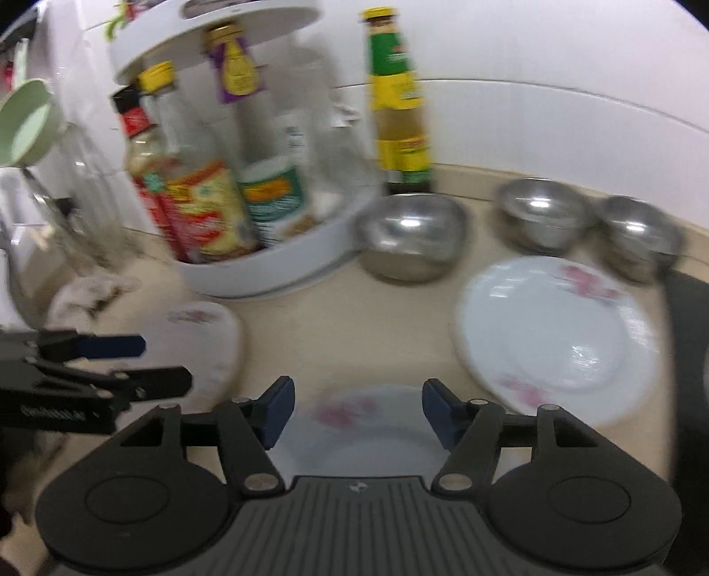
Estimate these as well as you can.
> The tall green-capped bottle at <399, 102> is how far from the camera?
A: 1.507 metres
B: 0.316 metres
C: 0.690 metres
B
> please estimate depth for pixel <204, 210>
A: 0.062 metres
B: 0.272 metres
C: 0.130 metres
B
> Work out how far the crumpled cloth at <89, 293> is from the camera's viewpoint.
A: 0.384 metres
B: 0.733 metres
A
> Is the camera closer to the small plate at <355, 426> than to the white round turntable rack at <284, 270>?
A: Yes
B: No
A
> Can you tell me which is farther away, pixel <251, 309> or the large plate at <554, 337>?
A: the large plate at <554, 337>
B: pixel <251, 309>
B
